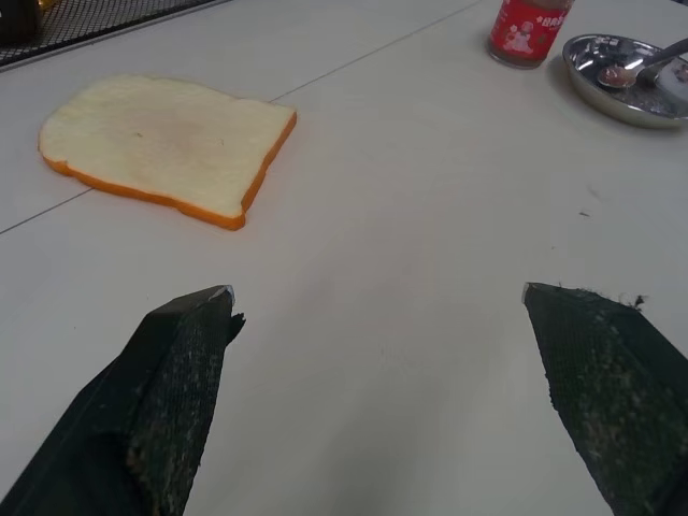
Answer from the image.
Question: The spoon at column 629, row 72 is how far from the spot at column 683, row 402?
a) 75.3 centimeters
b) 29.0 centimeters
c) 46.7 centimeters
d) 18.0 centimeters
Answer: c

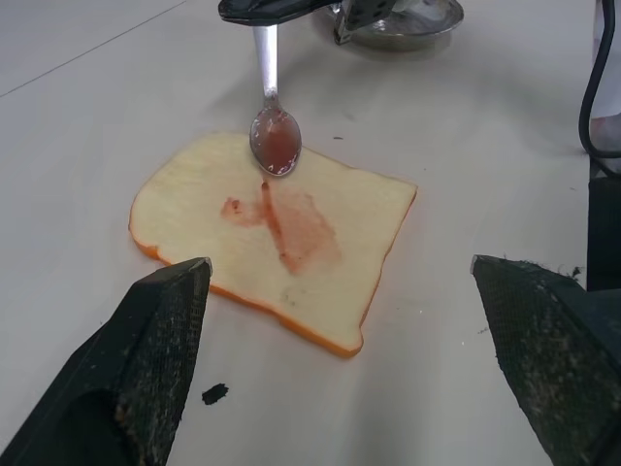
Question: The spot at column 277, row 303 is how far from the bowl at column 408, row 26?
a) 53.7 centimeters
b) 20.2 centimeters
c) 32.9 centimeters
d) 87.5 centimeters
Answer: c

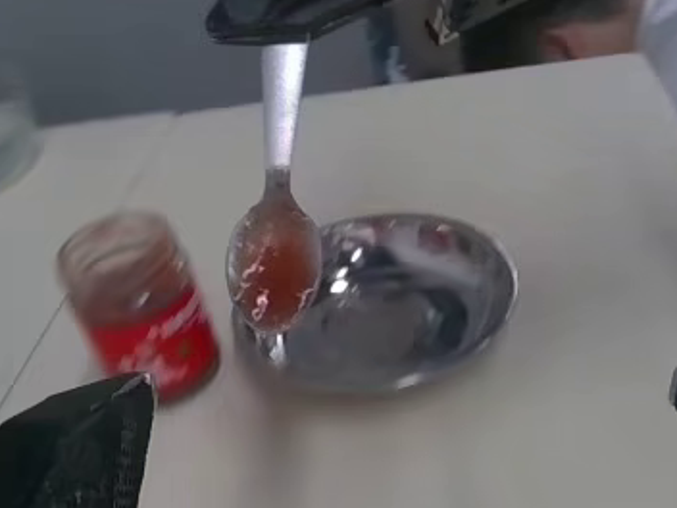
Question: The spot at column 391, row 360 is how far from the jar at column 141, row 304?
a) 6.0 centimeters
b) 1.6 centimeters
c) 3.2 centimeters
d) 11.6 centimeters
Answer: d

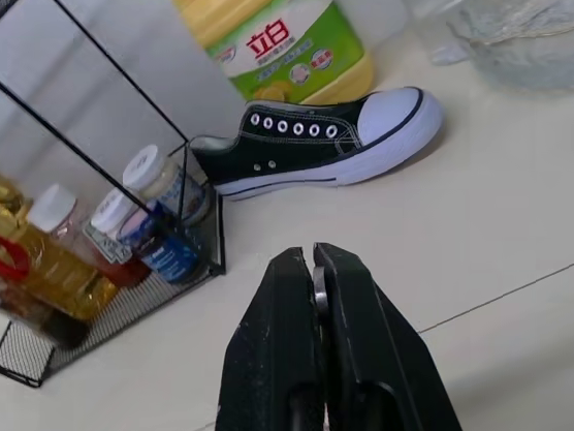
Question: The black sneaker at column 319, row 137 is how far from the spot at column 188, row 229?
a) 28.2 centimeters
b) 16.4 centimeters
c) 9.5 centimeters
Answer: b

